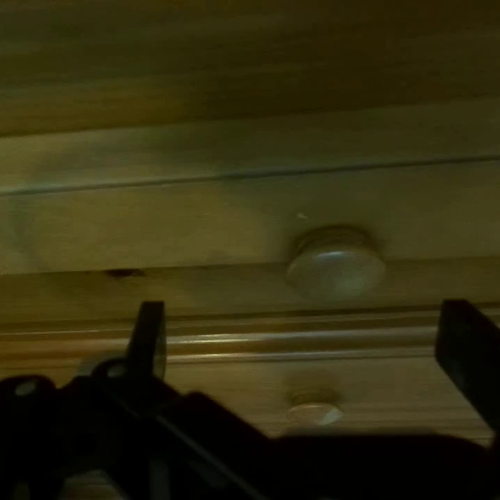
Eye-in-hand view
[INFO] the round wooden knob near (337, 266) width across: 1.6 inches
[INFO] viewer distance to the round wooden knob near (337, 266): 8.6 inches
